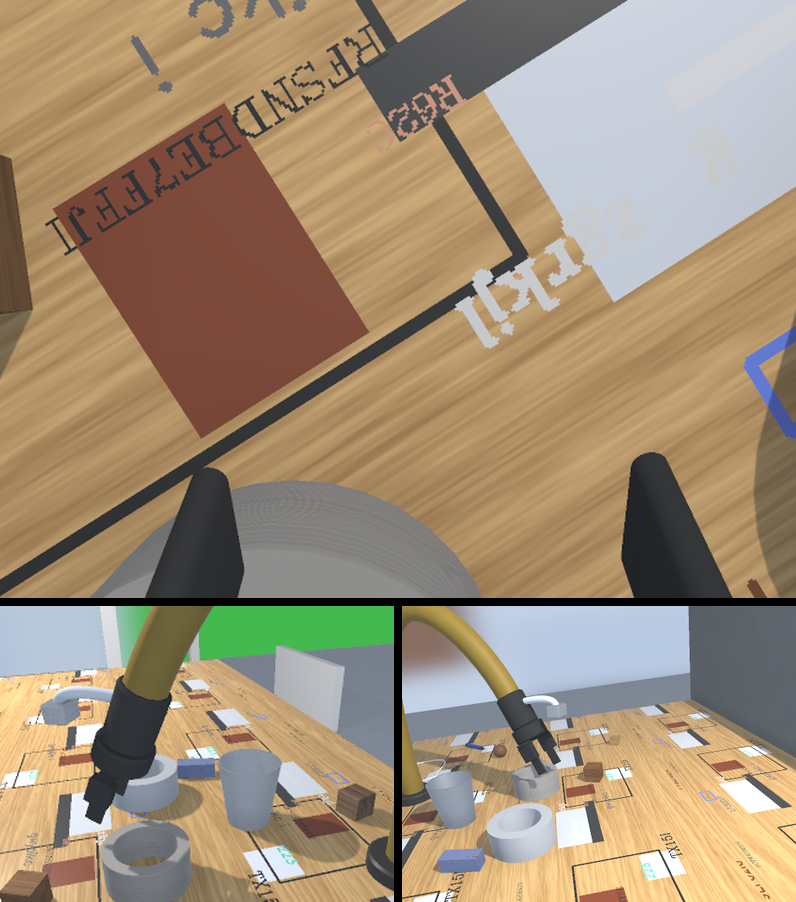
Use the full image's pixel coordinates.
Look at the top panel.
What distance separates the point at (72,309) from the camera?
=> 7.2 in
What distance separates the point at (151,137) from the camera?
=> 7.2 in
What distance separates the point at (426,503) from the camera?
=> 7.3 in
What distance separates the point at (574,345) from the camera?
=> 7.3 in
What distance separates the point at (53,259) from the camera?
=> 7.2 in
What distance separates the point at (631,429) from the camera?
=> 7.3 in
